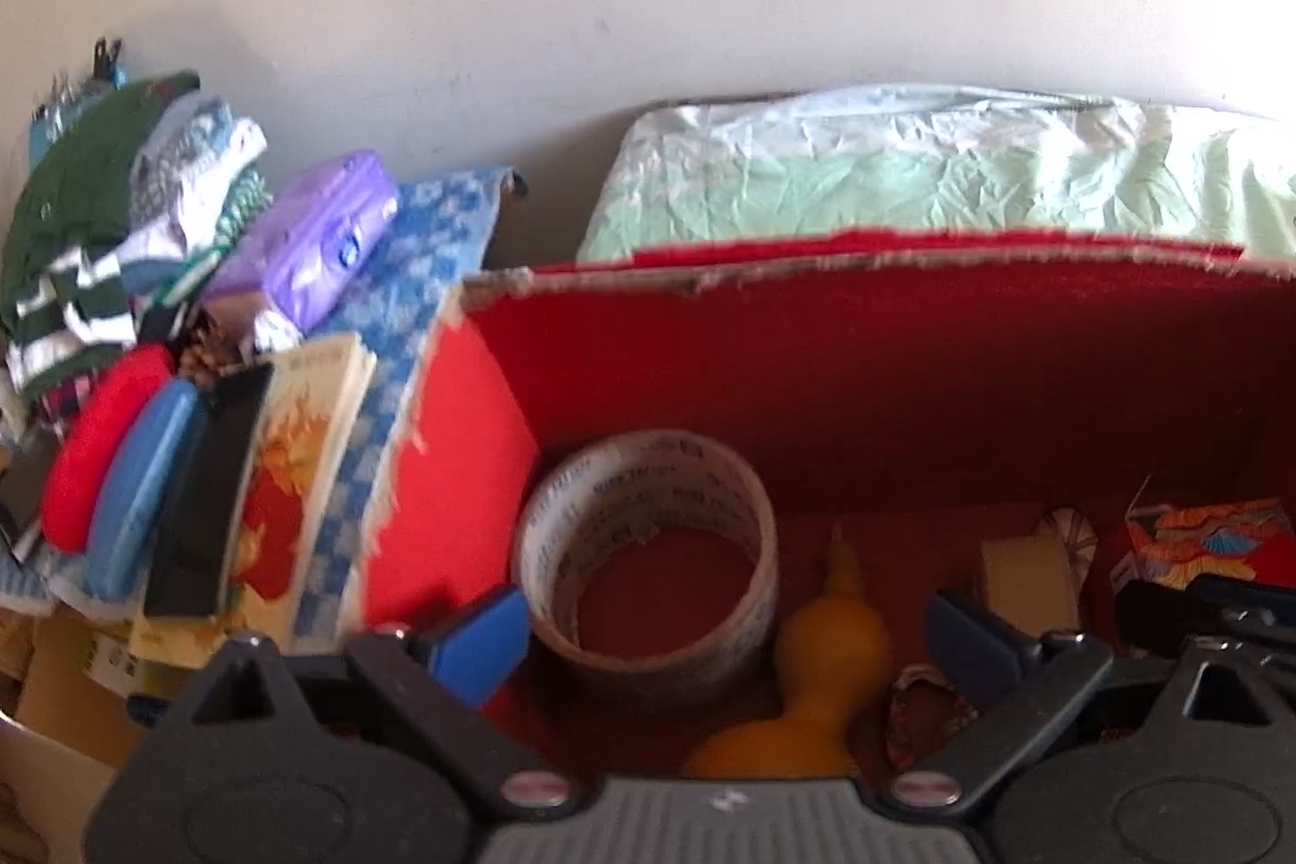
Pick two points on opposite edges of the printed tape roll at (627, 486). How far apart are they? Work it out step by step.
True span ≈ 8.7 cm
Edges: (644, 431), (644, 706)
Span in pixels = 706 - 431 = 275 px
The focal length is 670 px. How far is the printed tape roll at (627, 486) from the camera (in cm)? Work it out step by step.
Distance = focal length × true span / span in pixels = 670 × 8.7 / 275 = 21.2 cm
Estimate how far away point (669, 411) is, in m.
0.21
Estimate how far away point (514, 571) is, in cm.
18.8
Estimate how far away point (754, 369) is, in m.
0.19
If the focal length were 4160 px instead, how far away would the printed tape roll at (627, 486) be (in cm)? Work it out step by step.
Distance = focal length × true span / span in pixels = 4160 × 8.7 / 275 = 131.6 cm
